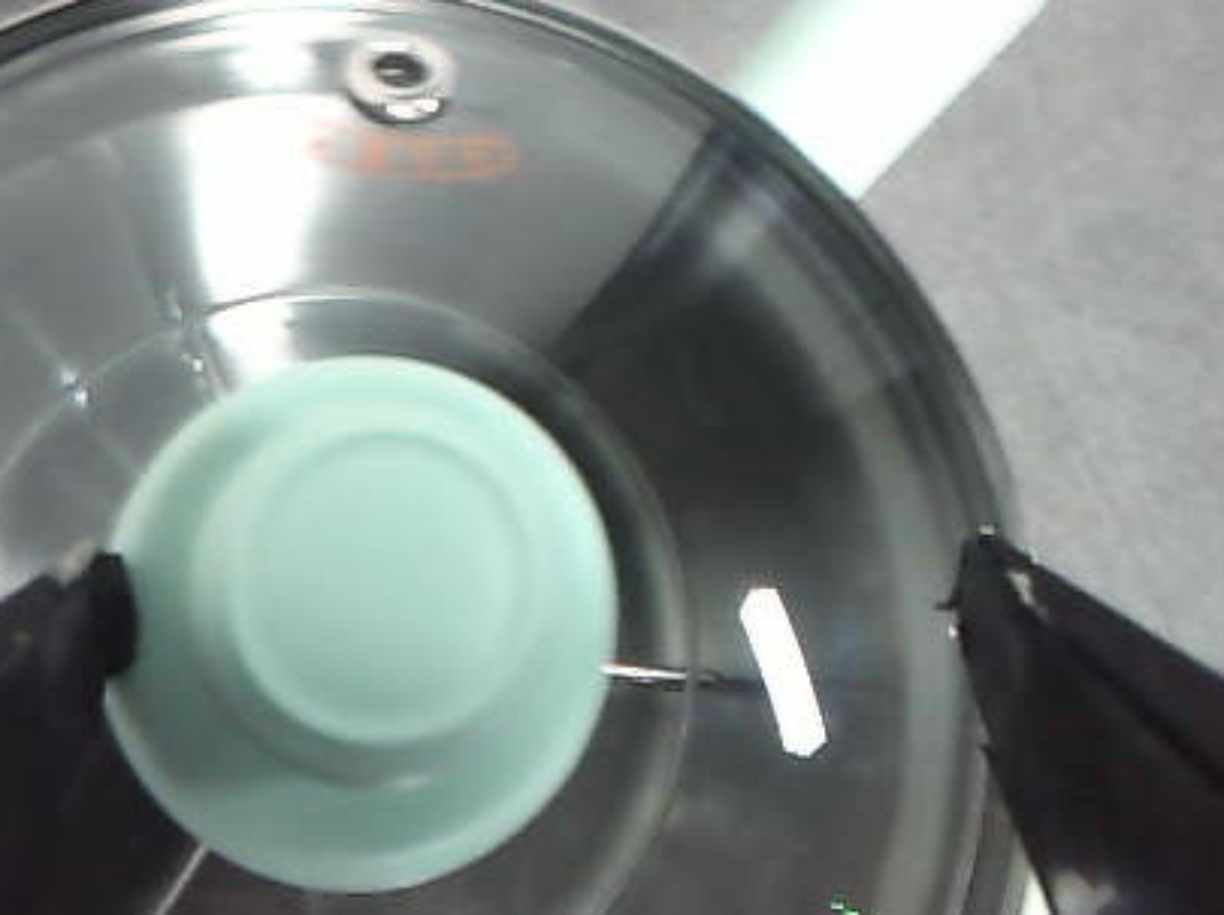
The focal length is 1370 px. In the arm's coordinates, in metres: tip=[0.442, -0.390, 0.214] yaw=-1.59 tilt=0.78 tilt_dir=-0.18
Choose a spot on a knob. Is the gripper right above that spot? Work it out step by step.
Knob: at (361, 617)
Going straight down, the gripper lands at: (550, 587)
Gap right in the image ~ -0.017 m
Gap up in the image ~ -0.004 m
Image right, in the arm's axes = (cos(yaw), sin(yaw)) = (cos(-1.59), sin(-1.59)) = (-0.019, -1.000)
Image up, in the arm's axes = (-sin(yaw), cos(yaw)) = (1.000, -0.019)
Move = gap right * image right + gap up * image up = -0.017 * (-0.019, -1.000) + (-0.004) * (1.000, -0.019) = (-0.004, 0.017) m
Target = tip + move = (0.442, -0.390) + (-0.004, 0.017) = (0.438, -0.373) m
Length of the move = sqrt((-0.004)**2 + 0.017**2) = 0.017 m
Lined up (within 0.02 m)? 0.017 < 0.02, so yes
